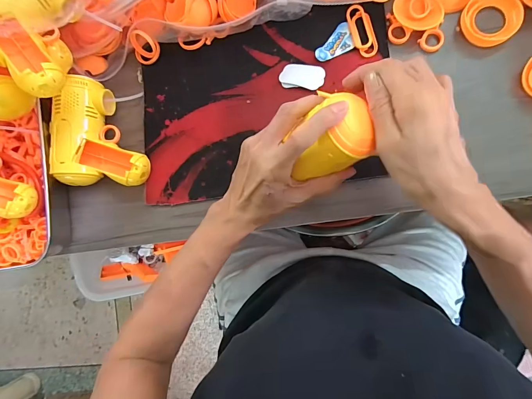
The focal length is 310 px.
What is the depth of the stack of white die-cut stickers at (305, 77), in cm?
37.6
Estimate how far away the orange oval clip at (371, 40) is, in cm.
36.3
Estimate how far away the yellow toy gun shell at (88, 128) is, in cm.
38.5
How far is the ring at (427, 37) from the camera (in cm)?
35.2
